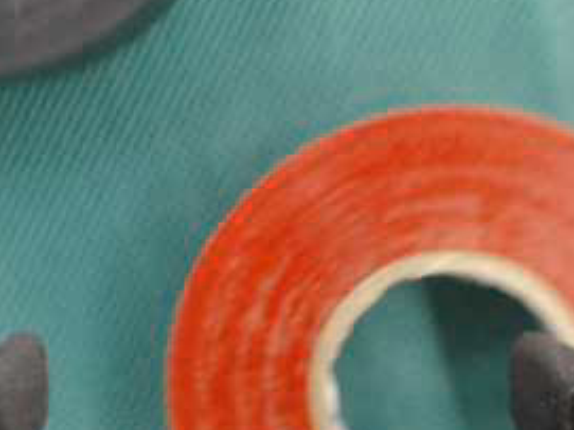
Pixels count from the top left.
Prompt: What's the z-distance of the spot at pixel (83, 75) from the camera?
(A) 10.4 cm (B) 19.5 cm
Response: B

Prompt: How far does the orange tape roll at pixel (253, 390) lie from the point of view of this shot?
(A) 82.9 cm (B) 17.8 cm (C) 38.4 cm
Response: B

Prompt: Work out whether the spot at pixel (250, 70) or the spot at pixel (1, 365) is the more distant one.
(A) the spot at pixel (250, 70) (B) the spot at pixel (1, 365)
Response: A

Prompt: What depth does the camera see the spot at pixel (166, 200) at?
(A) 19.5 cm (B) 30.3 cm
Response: A

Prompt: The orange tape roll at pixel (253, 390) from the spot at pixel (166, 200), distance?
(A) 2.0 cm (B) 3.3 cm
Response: B

